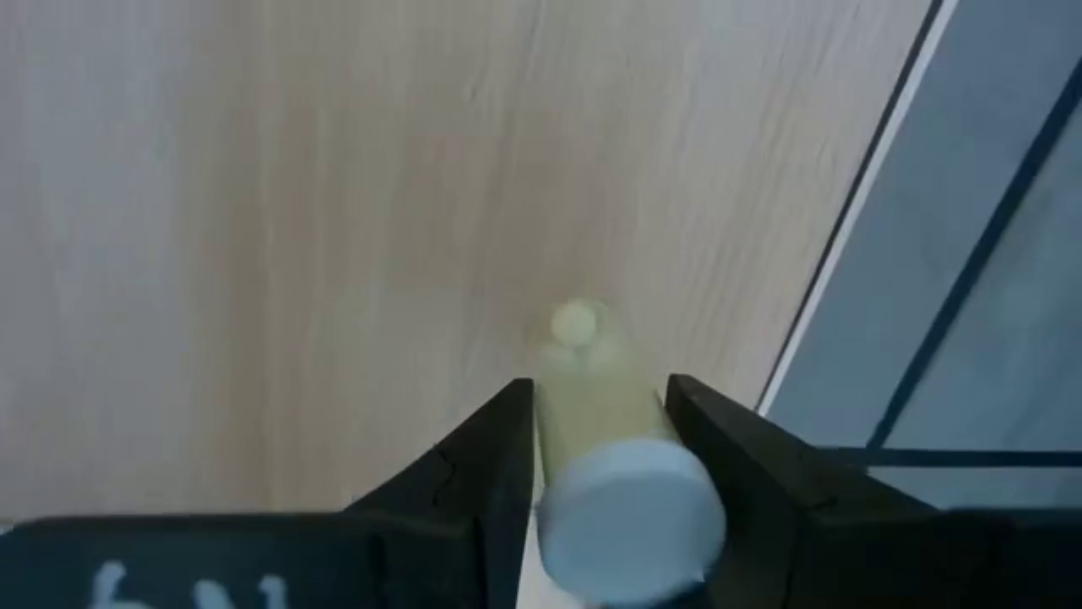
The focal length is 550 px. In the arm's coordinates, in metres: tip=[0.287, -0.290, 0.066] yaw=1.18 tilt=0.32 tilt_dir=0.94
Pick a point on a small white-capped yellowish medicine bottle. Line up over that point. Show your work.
Small white-capped yellowish medicine bottle: at (629, 510)
Spot straight below the gripper: (557, 338)
Gap right in the picture ≈ -0.011 m, after correcting for the viewing angle (in raw pixels, the point is right of the landing spot)
Gap up in the picture ≈ 0.008 m, after correcting for the viewing angle (in raw pixels, the point is below the landing spot)
Picture right, in the arm's axes = (cos(yaw), sin(yaw)) = (cos(1.18), sin(1.18)) = (0.381, 0.925)
Picture up, in the arm's axes = (-sin(yaw), cos(yaw)) = (-0.925, 0.381)
Move = gap right * picture right + gap up * picture up = -0.011 * (0.381, 0.925) + 0.008 * (-0.925, 0.381) = (-0.012, -0.007) m
Goal = tip + move = (0.287, -0.290) + (-0.012, -0.007) = (0.275, -0.297) m
Length of the move = sqrt((-0.012)^2 + (-0.007)^2) = 0.014 m
Lined up before the move (within 0.02 m)? 0.014 < 0.02, so yes
